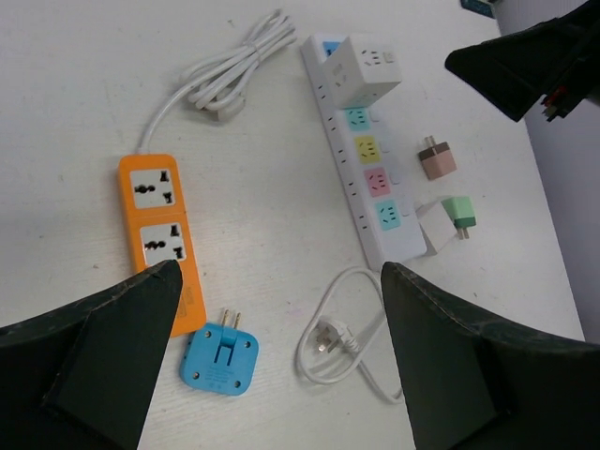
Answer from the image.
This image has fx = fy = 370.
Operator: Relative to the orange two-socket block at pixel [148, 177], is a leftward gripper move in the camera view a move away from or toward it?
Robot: toward
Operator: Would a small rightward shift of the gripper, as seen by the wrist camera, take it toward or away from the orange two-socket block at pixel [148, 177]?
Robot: away from
